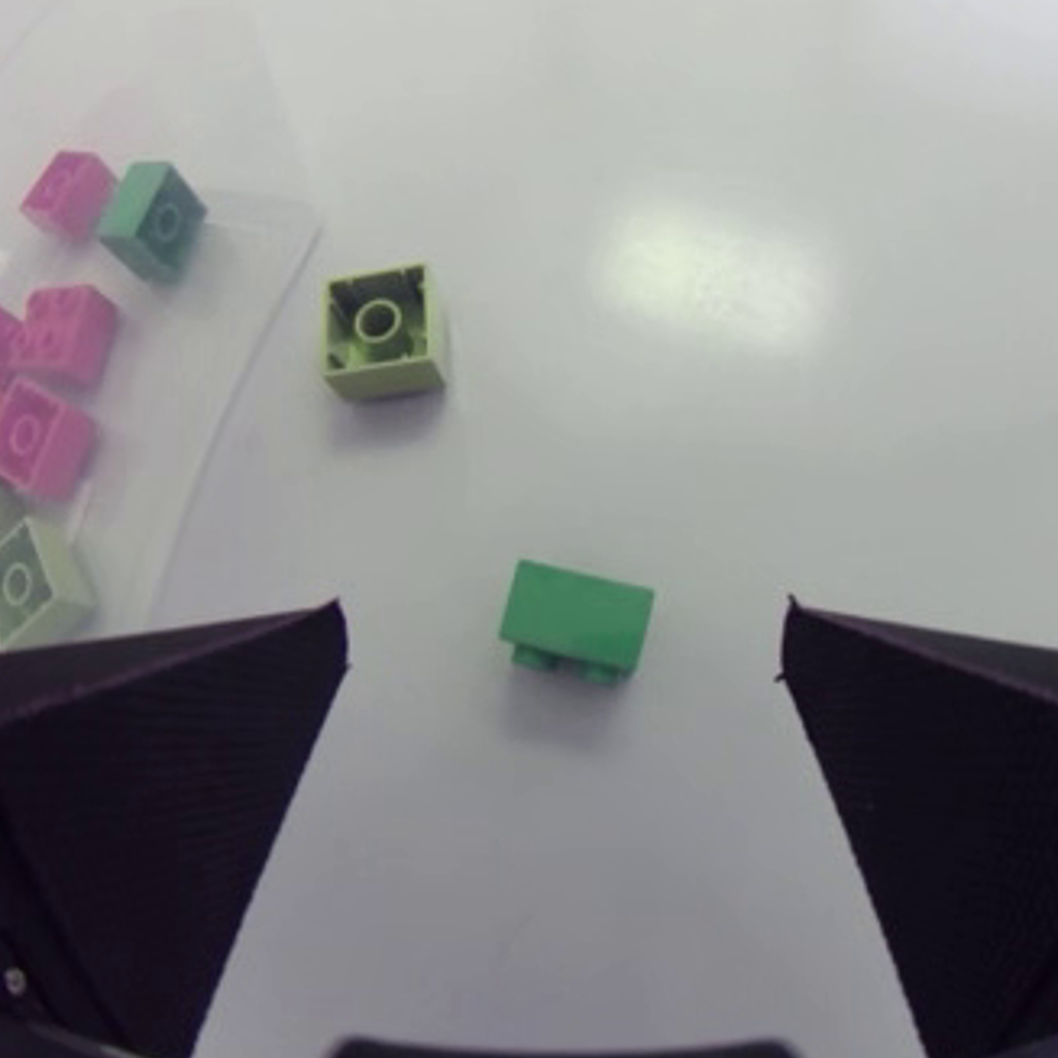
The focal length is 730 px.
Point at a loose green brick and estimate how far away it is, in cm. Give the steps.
Pixel: (577, 616)
Endpoints: (507, 608), (642, 640)
Apparent size = √((642 − 507)² + (640 − 608)²) = 139 px
True size ≈ 3.1 cm
Depth = focal length × true size / apparent size = 730 × 3.1 / 139 = 16.3 cm
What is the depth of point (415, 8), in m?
0.274
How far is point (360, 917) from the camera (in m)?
0.164
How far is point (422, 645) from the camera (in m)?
0.189
